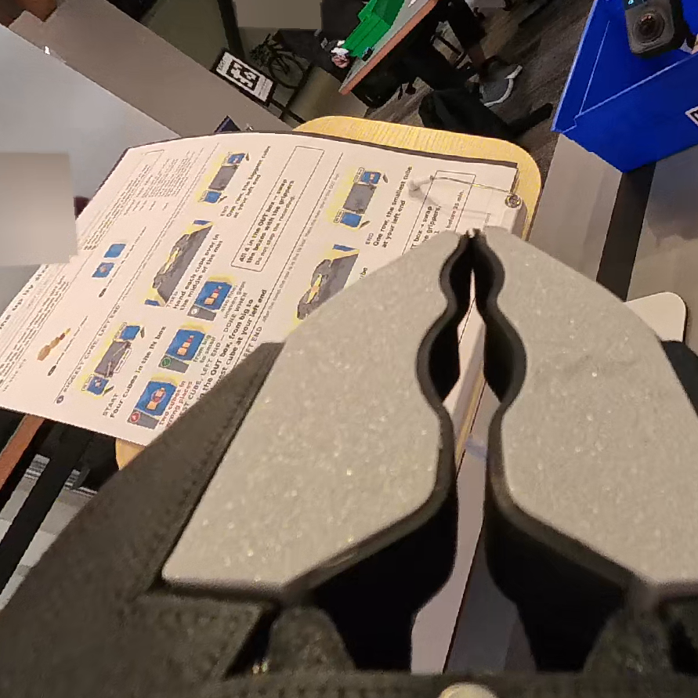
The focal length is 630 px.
pixel (296, 452) distance to camera: 8.1 cm
pixel (22, 456) distance from lens: 148.6 cm
range to pixel (414, 506): 7.2 cm
